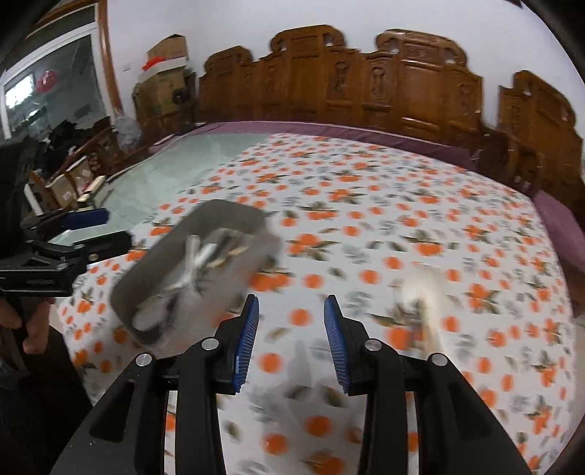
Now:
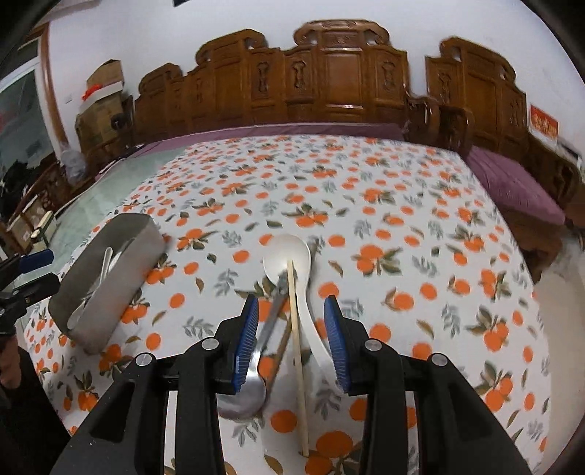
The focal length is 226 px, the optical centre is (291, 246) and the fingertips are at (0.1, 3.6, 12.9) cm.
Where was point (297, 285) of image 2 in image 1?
[430, 316]
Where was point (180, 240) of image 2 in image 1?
[290, 244]
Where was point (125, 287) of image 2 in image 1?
[230, 290]
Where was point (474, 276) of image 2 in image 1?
[541, 322]
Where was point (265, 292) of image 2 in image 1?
[396, 319]
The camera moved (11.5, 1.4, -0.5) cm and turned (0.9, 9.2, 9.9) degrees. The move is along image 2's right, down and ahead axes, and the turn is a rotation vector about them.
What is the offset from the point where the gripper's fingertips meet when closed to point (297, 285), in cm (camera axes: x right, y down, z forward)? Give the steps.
Match in image 1: (430, 316)
Lens distortion: too large to triangulate
Depth by eye ≈ 22.4 cm
Right of the camera = (x − centre x) × depth ÷ focal length = (297 − 291) × 22.4 ÷ 226 = 0.6 cm
Down from the camera = (y − centre y) × depth ÷ focal length = (285 − 246) × 22.4 ÷ 226 = 3.9 cm
From the fingertips = (right, down, depth) − fingertips = (0.6, 3.9, 22.4) − (0.1, 3.6, 12.9) = (0.5, 0.3, 9.5) cm
Between the fingers? no
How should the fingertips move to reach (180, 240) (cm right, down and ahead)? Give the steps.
Match in image 1: (290, 244)
Lens distortion: too large to triangulate
Depth by eye ≈ 30.7 cm
Right of the camera ≈ -16.4 cm
Down from the camera ≈ -0.9 cm
From the fingertips = (right, down, depth) − fingertips = (-16.4, -0.9, 30.7) − (0.1, 3.6, 12.9) = (-16.5, -4.5, 17.8) cm
Between the fingers? no
